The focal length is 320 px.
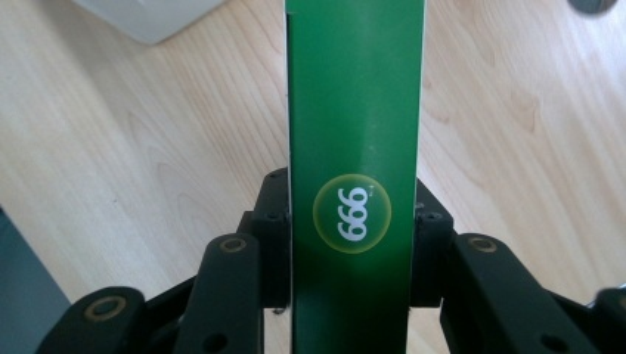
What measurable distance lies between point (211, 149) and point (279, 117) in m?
0.061

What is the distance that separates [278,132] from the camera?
10.38 inches

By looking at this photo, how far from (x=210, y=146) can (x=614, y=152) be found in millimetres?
352

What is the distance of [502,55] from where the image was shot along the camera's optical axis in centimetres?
26.9

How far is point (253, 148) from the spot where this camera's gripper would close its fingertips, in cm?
16.5

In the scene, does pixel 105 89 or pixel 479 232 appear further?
pixel 479 232

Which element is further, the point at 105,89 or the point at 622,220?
the point at 622,220

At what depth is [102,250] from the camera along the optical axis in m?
0.264

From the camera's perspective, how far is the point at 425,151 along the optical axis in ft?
0.893

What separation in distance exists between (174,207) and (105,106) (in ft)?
0.317

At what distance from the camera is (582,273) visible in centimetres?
29.1

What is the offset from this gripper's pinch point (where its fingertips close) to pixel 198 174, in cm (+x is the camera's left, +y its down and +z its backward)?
(10.2, -0.8, -15.1)

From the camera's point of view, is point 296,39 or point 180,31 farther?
point 180,31

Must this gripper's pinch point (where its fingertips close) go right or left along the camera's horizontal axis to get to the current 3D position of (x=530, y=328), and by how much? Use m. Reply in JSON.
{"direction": "right", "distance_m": 0.025}

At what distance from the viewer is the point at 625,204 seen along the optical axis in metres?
0.287

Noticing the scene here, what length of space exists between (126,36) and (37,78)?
0.077 meters

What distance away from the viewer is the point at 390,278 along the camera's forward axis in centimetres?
7.8

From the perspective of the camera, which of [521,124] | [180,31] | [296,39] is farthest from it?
[521,124]

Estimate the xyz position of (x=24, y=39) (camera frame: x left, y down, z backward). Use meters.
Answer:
(0.222, -0.106, -0.247)

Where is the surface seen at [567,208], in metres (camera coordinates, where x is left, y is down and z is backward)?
(-0.228, 0.029, -0.285)

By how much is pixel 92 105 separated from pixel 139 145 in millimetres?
48

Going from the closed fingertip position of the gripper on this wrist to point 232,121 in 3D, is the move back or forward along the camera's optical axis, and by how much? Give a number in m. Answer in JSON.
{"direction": "forward", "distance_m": 0.149}

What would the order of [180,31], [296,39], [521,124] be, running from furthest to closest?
[521,124] → [180,31] → [296,39]

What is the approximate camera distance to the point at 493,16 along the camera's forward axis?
0.871 feet

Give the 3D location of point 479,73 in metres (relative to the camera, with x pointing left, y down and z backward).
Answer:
(-0.140, -0.087, -0.269)

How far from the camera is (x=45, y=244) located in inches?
10.27
